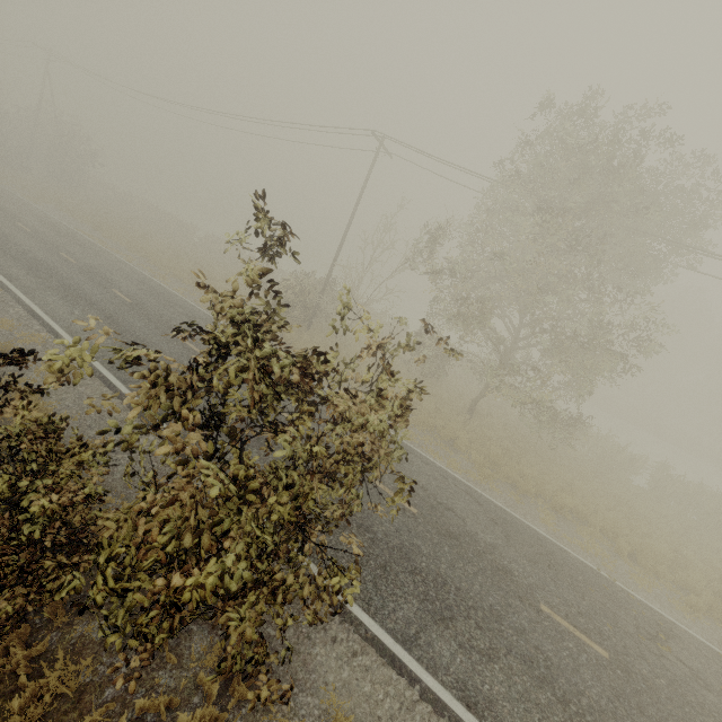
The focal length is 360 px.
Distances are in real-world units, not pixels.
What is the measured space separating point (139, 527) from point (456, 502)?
9600 millimetres

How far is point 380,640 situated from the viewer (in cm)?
651

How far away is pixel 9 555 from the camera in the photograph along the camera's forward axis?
13.3ft

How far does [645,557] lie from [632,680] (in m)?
6.71

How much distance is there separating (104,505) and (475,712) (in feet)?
24.9

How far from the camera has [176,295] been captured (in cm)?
1984

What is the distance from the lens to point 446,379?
2417 centimetres

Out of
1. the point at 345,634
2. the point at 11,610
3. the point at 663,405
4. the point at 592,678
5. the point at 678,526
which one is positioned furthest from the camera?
the point at 663,405

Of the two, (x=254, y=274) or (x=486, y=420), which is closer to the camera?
(x=254, y=274)

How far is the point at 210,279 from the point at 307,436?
923 inches

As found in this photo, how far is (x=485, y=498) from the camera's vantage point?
12.4 metres

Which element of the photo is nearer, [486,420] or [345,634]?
[345,634]

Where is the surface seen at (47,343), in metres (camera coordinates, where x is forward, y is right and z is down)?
(11.27, -9.77, -0.55)

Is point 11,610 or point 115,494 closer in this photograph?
point 11,610

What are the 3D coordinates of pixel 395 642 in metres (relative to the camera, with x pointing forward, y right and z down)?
(6.55, 0.62, 5.10)

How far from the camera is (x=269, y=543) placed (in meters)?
3.42

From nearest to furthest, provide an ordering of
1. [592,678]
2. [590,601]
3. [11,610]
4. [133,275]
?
[11,610] < [592,678] < [590,601] < [133,275]
